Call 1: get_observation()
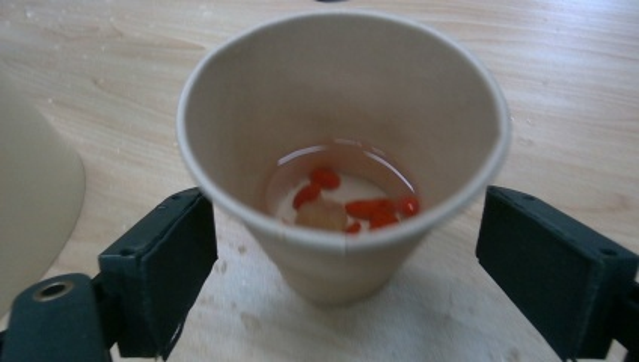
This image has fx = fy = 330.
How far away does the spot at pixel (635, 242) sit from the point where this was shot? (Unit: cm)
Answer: 13.5
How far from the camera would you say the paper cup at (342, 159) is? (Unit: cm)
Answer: 14.8
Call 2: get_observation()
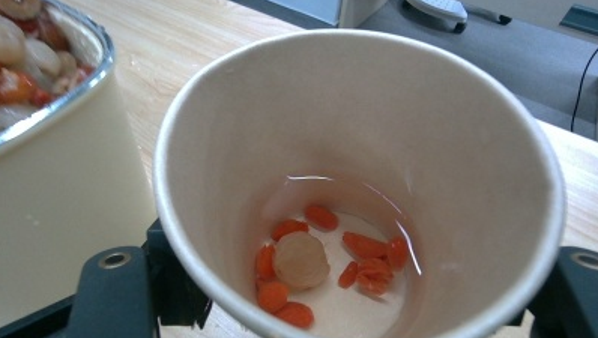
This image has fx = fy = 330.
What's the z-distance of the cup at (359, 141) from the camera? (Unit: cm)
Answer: 13.1
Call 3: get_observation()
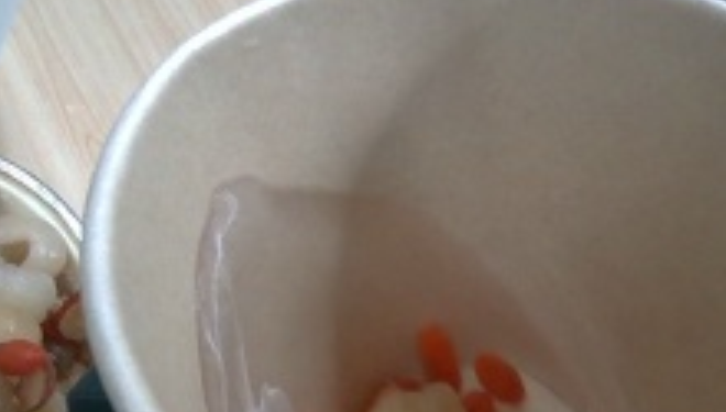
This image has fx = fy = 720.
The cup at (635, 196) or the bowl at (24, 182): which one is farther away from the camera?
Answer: bowl
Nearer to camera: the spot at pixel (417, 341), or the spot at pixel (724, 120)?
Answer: spot at pixel (724, 120)
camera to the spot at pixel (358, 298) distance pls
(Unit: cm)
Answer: 13.2
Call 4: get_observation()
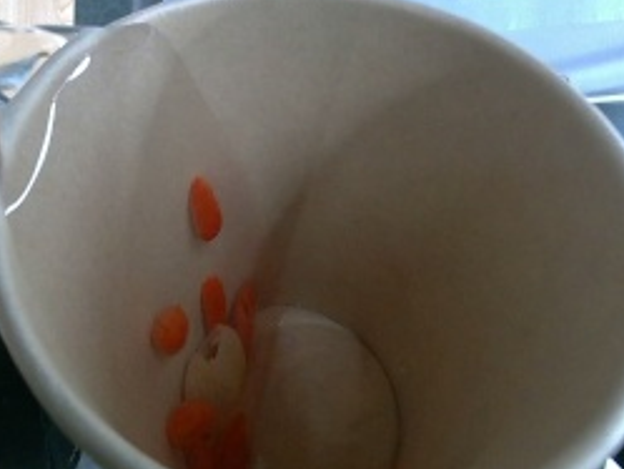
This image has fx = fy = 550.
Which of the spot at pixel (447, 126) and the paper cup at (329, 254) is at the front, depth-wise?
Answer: spot at pixel (447, 126)
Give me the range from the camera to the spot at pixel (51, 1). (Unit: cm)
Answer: 43.8
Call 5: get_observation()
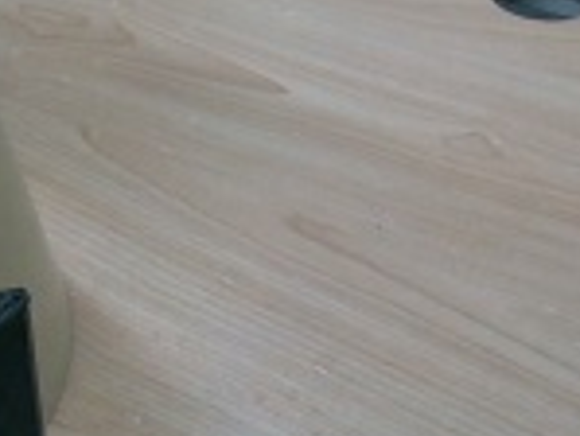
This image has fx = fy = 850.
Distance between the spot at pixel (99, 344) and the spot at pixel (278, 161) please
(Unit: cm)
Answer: 8.8
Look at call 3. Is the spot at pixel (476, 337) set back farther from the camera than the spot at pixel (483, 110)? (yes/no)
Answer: yes
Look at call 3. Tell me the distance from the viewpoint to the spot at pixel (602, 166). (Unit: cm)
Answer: 11.6
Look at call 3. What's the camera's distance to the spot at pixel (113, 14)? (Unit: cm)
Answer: 45.3
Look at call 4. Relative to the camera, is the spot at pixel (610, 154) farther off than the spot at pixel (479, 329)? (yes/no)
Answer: no
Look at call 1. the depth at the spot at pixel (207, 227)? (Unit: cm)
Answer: 8.7
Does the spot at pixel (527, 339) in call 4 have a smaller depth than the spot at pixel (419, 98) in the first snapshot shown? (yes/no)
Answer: yes
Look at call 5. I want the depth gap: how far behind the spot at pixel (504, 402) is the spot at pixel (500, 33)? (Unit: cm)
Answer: 10.4
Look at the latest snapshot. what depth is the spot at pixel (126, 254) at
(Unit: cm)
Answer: 27.3
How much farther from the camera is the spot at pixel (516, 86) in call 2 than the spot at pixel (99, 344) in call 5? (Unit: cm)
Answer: 118.3
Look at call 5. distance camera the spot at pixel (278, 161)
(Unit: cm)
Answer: 29.3
